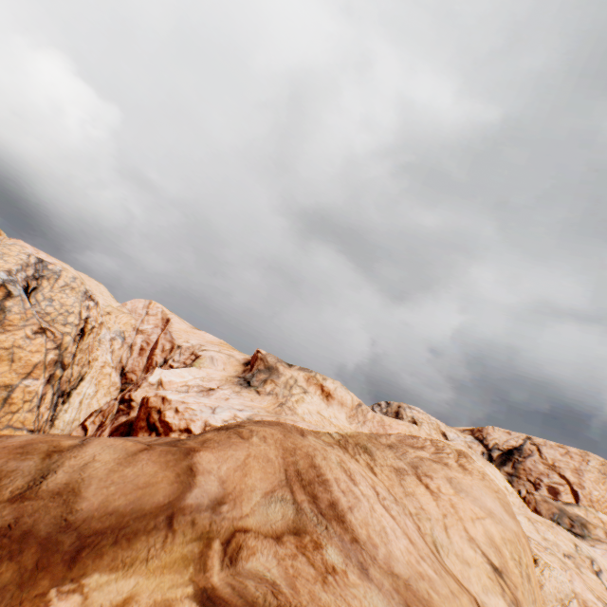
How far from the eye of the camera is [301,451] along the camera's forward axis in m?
7.07

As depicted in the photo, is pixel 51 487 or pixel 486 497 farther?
pixel 486 497

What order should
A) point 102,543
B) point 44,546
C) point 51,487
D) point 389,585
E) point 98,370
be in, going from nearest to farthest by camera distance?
point 44,546
point 102,543
point 51,487
point 389,585
point 98,370

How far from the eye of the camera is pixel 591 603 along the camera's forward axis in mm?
21344

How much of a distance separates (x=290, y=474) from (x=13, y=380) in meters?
29.6

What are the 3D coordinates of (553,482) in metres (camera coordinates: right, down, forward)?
(58.52, 41.86, 71.06)

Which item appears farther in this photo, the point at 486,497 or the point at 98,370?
the point at 98,370

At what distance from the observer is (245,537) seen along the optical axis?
442cm

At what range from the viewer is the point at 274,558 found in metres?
4.39

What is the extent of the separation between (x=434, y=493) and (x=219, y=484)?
6.13 metres

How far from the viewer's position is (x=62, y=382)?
29953mm

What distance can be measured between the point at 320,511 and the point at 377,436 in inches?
248

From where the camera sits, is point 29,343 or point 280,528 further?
point 29,343

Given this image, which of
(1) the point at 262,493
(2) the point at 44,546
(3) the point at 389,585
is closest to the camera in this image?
(2) the point at 44,546

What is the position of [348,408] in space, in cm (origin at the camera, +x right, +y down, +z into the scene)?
(559, 1300, 3766)

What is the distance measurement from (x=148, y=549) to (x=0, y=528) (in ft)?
5.08

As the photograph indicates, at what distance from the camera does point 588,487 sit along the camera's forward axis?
67938 millimetres

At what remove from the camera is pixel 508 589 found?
20.1 ft

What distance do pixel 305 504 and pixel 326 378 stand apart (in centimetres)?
3392

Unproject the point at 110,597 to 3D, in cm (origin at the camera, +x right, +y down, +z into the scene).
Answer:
(-204, 312, 321)

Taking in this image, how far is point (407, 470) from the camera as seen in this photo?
29.2 ft

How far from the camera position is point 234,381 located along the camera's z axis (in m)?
36.3

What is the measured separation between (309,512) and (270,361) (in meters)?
34.3
